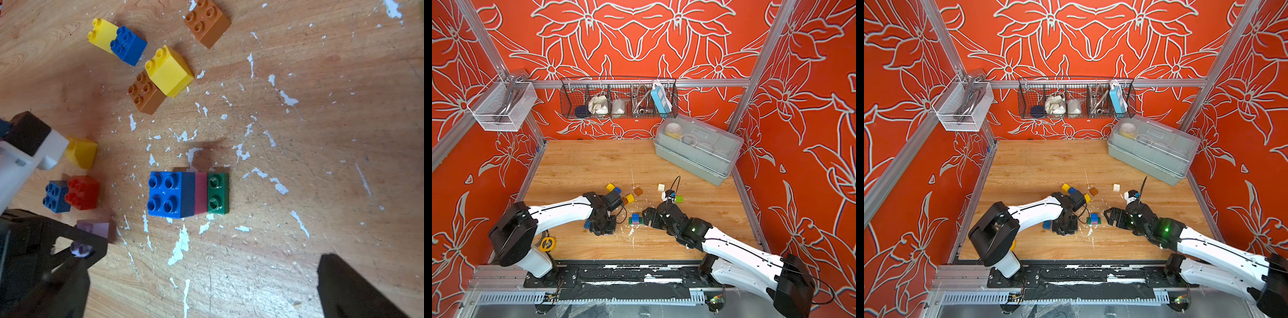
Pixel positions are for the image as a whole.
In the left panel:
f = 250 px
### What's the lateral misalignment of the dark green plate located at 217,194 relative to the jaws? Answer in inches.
0.4 in right

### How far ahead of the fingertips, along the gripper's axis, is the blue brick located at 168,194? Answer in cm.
8.4 cm

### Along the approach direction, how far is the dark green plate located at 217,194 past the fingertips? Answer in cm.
10.1 cm

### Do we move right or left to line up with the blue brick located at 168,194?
left

